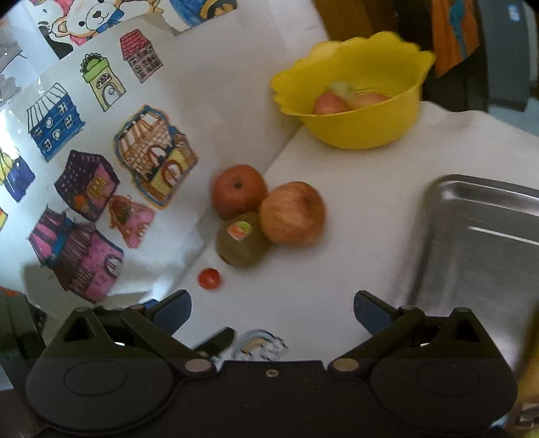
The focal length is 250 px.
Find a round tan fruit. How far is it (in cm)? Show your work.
Pixel: (292, 213)
Endpoints: (259, 213), (325, 213)
Apparent span = 325 - 259 = 66 px
Real span ≈ 6.4 cm
Depth = focal length * real span / apparent span = 250 * 6.4 / 66 = 24.2 cm
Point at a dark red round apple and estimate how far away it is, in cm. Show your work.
Pixel: (240, 189)
Endpoints: (212, 198), (265, 182)
Apparent span = sqrt((265 - 212)^2 + (198 - 182)^2) = 55 px
Real span ≈ 6.9 cm
Depth = focal length * real span / apparent span = 250 * 6.9 / 55 = 31.4 cm
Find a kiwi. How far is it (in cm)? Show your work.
Pixel: (242, 244)
Endpoints: (231, 219), (252, 265)
Apparent span = sqrt((252 - 231)^2 + (265 - 219)^2) = 51 px
Real span ≈ 5.2 cm
Depth = focal length * real span / apparent span = 250 * 5.2 / 51 = 25.5 cm
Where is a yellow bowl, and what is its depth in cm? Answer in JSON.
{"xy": [384, 64], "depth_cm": 28.8}
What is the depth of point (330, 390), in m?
0.047
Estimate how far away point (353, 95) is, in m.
0.325
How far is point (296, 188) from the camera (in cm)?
23.3
